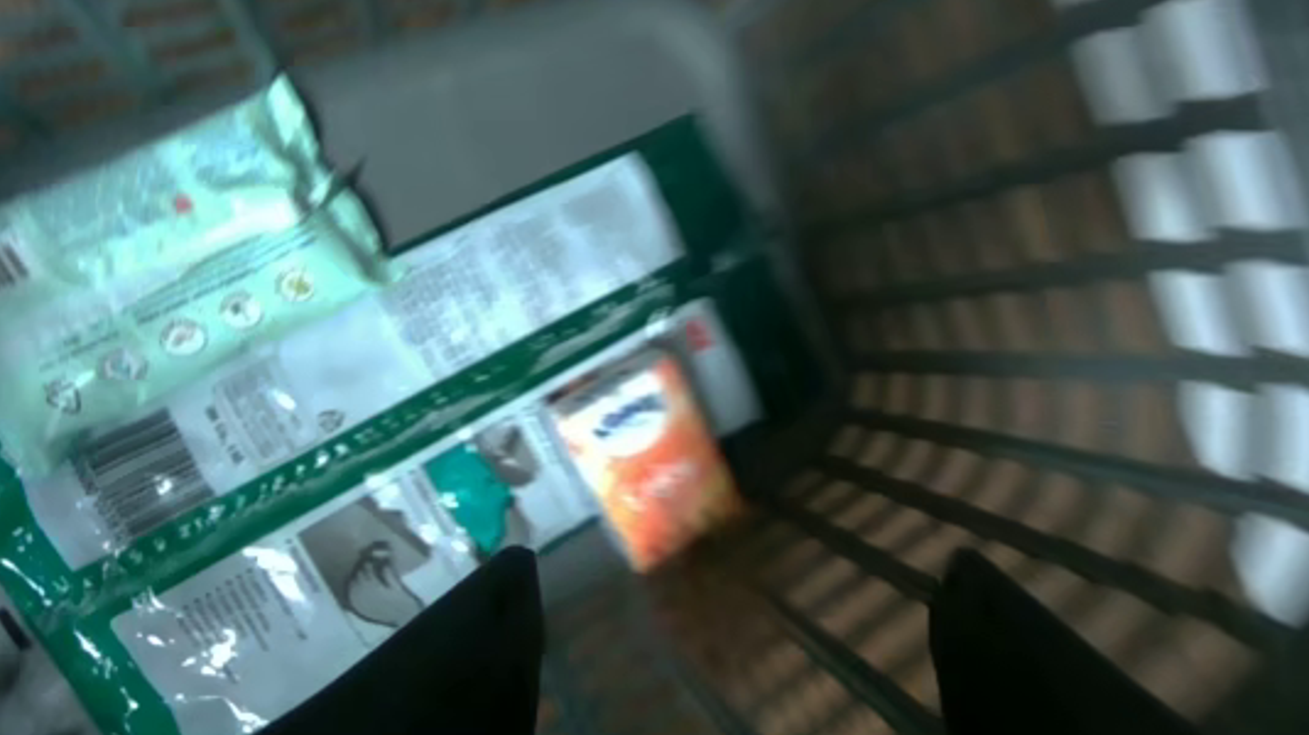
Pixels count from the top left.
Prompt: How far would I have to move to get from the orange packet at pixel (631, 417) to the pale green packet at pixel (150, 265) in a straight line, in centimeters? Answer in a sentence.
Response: From the orange packet at pixel (631, 417) to the pale green packet at pixel (150, 265) it is 17.0 cm.

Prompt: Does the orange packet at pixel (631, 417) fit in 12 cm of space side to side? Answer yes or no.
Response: Yes.

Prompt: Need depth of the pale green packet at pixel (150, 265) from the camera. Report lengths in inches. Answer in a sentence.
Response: The depth of the pale green packet at pixel (150, 265) is 10.3 in.

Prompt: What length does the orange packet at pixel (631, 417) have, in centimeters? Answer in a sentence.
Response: In the real world, the longest dimension of the orange packet at pixel (631, 417) is about 7.5 cm.

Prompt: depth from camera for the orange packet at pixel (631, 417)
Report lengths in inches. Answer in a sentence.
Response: The orange packet at pixel (631, 417) is at a depth of 12.1 in.

